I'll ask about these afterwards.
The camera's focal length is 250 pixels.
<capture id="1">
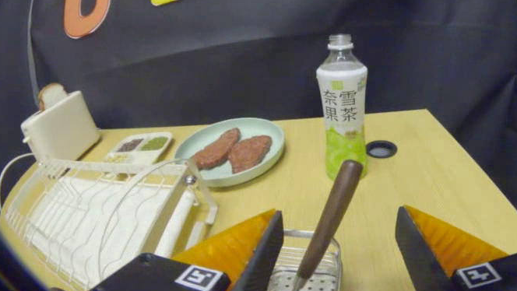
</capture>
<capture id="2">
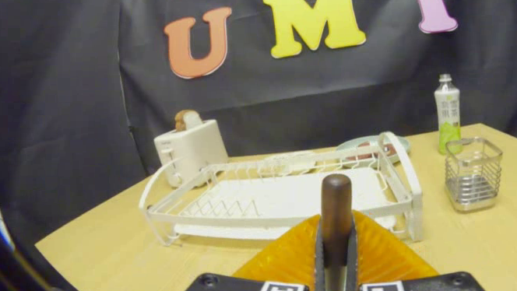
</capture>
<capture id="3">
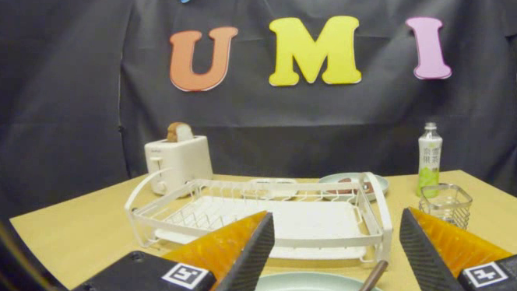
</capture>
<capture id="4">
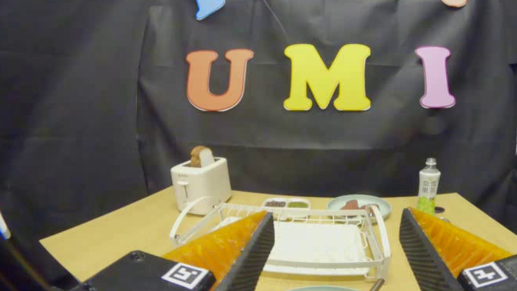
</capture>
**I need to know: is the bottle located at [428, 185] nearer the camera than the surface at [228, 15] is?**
Yes.

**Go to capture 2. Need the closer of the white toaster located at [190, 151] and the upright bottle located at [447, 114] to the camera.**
The upright bottle.

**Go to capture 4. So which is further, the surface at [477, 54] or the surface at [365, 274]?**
The surface at [477, 54].

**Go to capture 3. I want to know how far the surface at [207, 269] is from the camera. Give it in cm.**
~9.3 centimetres.

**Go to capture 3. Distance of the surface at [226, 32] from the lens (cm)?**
~92.1 centimetres.

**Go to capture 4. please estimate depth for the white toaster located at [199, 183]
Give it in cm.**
~70.7 centimetres.

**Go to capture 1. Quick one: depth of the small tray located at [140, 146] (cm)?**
~54.3 centimetres.

